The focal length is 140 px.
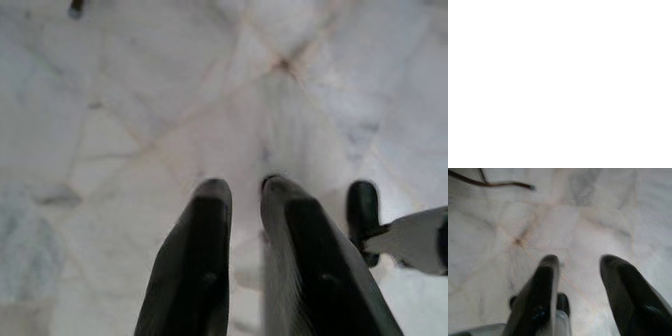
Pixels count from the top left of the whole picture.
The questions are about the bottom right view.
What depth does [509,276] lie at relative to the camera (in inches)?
26.71

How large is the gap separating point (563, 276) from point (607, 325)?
0.27 metres

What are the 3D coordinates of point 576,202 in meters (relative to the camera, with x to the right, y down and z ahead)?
(0.082, -0.245, 0.740)

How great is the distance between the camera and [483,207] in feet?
2.70

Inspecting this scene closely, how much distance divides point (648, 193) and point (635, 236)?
0.27 metres

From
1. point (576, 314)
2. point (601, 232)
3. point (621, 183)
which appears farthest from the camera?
point (621, 183)

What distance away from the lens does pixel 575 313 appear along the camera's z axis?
1.995 ft

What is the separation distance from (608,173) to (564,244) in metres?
0.48

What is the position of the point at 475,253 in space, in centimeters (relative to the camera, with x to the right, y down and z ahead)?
(-46.4, 2.0, 76.4)

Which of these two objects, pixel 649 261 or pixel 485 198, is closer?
pixel 649 261

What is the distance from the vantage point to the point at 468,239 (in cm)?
79.9

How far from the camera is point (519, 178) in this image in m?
0.82

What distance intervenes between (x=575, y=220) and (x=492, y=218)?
0.47 m

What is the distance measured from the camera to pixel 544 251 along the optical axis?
688 millimetres

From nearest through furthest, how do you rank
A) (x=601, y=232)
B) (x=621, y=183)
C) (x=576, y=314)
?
(x=576, y=314) < (x=601, y=232) < (x=621, y=183)

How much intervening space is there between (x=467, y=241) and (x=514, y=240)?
0.30 m

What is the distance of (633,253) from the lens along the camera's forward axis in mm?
654

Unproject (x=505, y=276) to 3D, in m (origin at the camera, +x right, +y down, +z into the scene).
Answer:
(-0.267, 0.129, 0.680)

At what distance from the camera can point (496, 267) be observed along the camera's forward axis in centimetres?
70.0

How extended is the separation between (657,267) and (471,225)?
0.99 m

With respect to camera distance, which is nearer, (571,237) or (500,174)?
(571,237)

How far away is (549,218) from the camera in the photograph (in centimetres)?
73.2

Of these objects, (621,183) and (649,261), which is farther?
(621,183)
